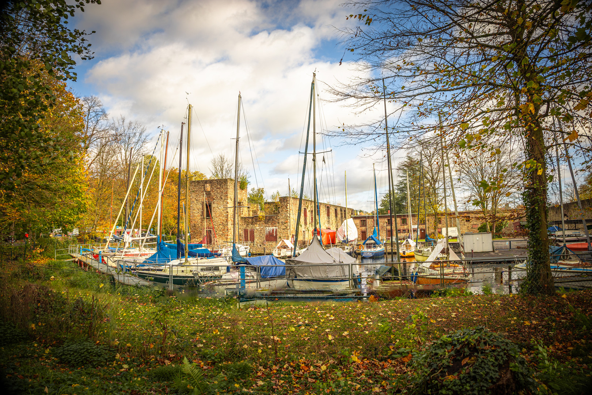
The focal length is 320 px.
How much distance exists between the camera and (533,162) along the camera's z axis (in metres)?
4.80

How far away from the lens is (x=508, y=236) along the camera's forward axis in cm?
4106

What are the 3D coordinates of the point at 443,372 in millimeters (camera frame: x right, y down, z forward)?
(1580, 1878, 3441)

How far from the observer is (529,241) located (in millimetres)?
8953

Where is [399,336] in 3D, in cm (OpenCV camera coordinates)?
(179, 241, 557)

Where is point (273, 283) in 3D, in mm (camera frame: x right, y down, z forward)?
(-942, 3652, 13688)

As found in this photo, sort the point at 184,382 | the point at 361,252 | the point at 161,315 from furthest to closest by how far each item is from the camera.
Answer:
the point at 361,252 → the point at 161,315 → the point at 184,382

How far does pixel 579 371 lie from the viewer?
390cm

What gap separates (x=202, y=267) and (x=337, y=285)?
23.3 ft

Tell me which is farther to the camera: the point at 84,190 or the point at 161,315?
the point at 84,190

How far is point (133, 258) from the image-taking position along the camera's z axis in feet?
68.6

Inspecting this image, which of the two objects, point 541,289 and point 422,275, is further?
point 422,275

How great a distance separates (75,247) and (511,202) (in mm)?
28228

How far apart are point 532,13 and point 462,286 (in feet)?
35.7

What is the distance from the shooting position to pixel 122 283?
15.2 meters

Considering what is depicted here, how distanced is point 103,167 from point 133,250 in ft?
39.4

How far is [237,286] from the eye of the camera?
13555 millimetres

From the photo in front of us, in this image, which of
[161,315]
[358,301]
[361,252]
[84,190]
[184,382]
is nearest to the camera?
[184,382]

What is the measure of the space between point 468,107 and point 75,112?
1143 cm

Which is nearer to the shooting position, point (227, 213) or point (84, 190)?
point (84, 190)

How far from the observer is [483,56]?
5.84 m

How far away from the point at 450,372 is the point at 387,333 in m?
3.46

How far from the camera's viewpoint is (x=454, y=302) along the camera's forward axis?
952 cm
